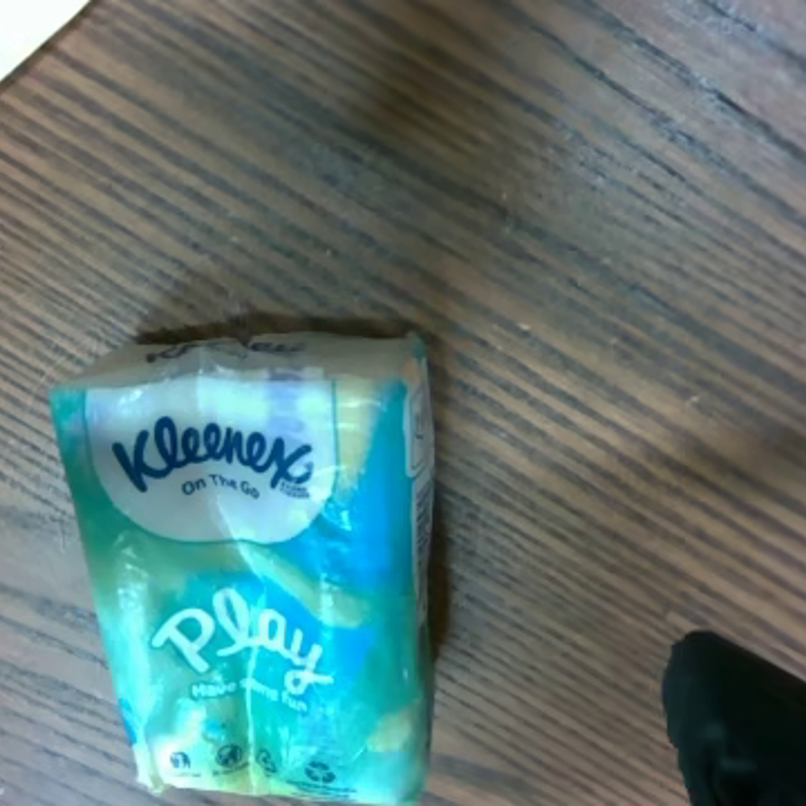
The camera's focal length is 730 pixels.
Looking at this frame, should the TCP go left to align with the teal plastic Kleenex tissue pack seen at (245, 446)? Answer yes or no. yes
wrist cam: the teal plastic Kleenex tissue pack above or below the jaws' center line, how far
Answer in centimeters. up: 2.4cm
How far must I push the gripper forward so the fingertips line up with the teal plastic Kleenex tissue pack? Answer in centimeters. about 1.5cm
